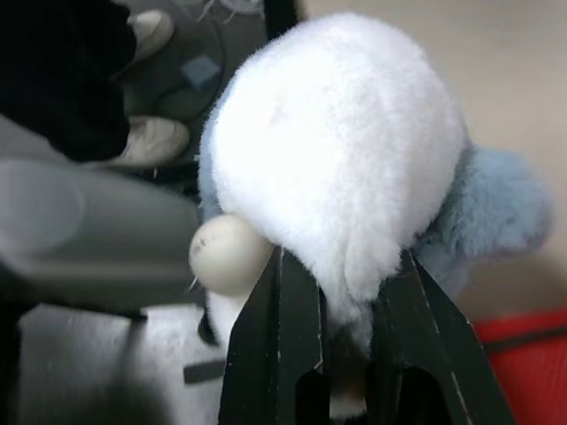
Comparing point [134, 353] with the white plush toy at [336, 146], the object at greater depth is point [134, 353].
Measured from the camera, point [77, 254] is 28.9cm away.
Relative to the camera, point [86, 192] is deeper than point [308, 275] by 22.2cm.
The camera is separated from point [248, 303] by 7.4cm.
